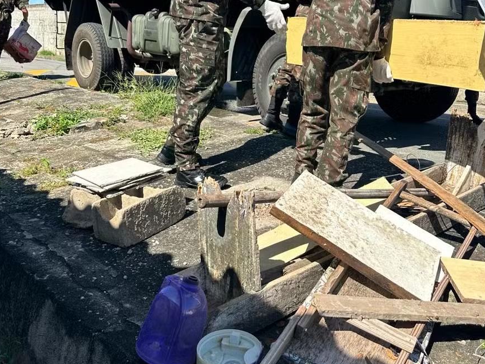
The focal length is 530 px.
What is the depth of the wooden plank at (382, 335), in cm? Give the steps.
Opposite edges: (347, 319), (413, 350)
Real span ≈ 24.8 cm
Apparent span = √((413 − 347)² + (350 − 319)²) = 73 px
Depth = focal length × real span / apparent span = 530 × 24.8 / 73 = 180.1 cm
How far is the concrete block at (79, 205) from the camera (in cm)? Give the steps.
Opposite edges: (87, 190), (75, 227)
Real span ≈ 22.0 cm
Apparent span = √((87 − 75)² + (227 − 190)²) = 39 px
Depth = focal length × real span / apparent span = 530 × 22.0 / 39 = 299.0 cm
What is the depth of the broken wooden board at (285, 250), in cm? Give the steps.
Opposite edges: (261, 271), (314, 244)
Real span ≈ 27.4 cm
Apparent span = √((314 − 261)² + (271 − 244)²) = 59 px
Depth = focal length × real span / apparent span = 530 × 27.4 / 59 = 246.1 cm
